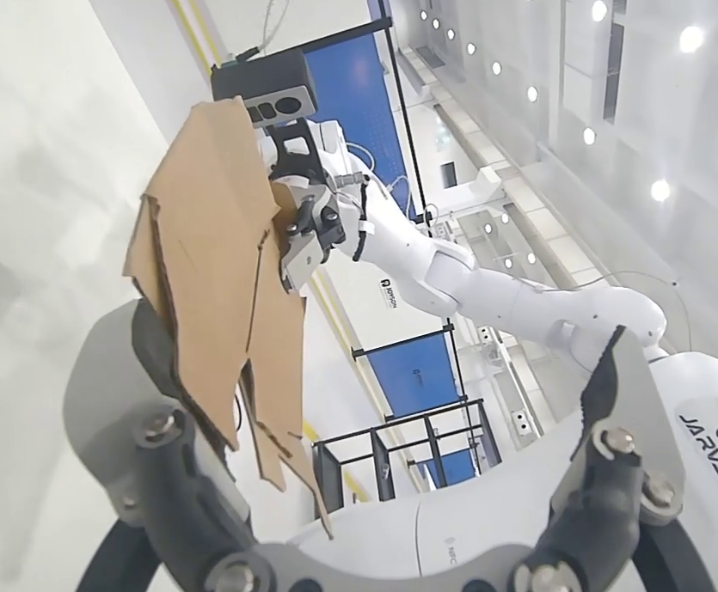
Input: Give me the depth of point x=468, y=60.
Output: 6.55 m.
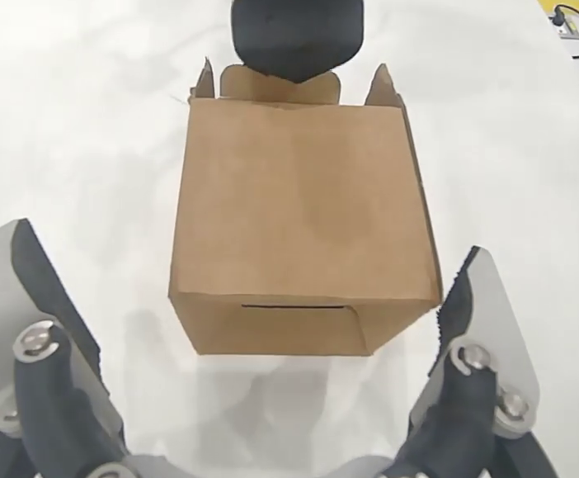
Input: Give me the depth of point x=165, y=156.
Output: 0.23 m.
